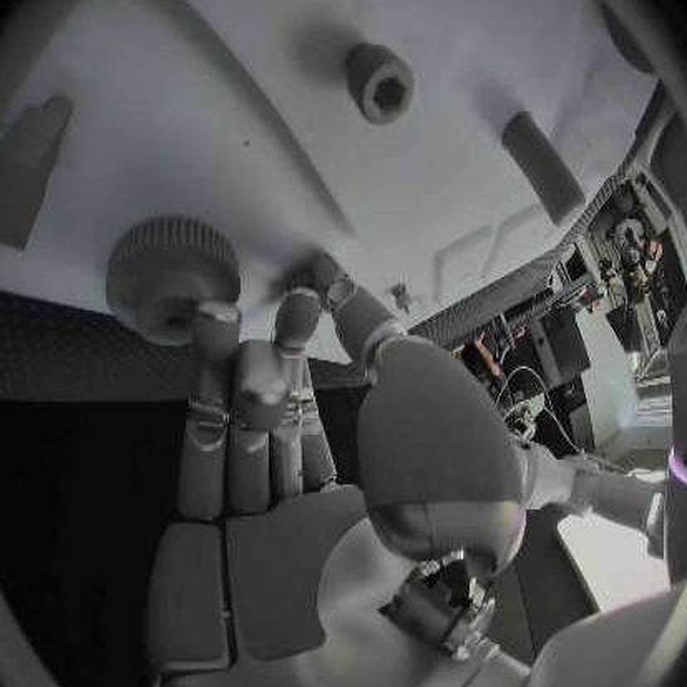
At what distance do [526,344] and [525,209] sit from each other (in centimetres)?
133.1

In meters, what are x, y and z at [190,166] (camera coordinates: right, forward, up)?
(-0.049, 0.053, 0.046)

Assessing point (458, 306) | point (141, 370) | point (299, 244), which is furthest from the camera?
point (458, 306)

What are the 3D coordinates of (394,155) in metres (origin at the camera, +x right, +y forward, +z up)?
(0.018, 0.067, 0.053)

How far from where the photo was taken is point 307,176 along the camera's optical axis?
7.7 cm

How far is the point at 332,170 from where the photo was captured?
2.56 inches

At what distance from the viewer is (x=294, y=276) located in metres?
0.127

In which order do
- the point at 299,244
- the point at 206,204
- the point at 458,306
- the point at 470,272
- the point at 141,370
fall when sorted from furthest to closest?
1. the point at 458,306
2. the point at 470,272
3. the point at 141,370
4. the point at 299,244
5. the point at 206,204

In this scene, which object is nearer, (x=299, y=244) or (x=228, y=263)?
(x=228, y=263)

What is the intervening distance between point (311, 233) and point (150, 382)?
186 mm

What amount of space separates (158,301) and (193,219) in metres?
0.028

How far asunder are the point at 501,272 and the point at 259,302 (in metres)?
0.305

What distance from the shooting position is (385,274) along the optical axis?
166 mm

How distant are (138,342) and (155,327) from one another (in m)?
0.068

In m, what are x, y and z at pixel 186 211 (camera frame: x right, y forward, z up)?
(-0.057, 0.065, 0.040)

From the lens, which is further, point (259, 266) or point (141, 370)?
point (141, 370)

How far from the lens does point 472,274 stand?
0.700ft

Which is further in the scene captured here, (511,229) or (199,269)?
(511,229)

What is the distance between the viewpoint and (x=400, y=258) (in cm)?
15.2

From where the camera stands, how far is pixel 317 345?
0.245m

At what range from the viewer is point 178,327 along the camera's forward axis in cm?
8.3

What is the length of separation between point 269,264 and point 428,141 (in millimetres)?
86

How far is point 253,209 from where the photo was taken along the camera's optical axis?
0.260 ft
